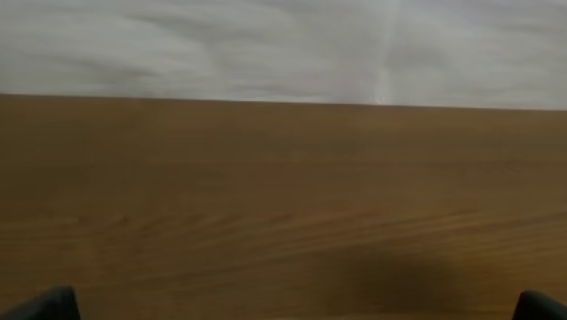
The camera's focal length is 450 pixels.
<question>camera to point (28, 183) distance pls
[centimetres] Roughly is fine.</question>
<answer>43 cm</answer>
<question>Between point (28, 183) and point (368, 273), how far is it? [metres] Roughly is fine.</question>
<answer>0.33 m</answer>
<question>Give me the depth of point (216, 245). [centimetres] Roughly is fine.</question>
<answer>38 cm</answer>
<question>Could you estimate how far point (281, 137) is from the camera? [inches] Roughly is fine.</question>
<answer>22 in</answer>
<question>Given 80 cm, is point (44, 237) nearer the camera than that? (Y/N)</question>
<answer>Y</answer>
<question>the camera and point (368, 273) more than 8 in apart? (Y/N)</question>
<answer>Y</answer>
